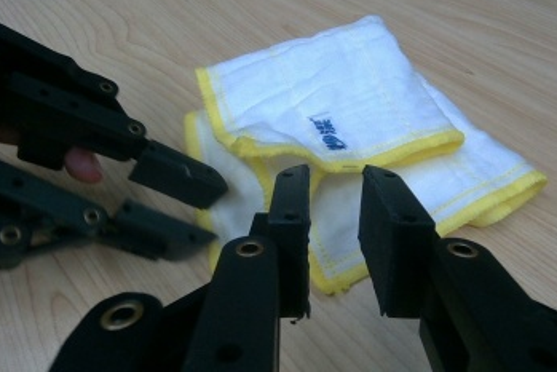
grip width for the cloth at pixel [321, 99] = 109mm
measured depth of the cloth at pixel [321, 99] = 185mm
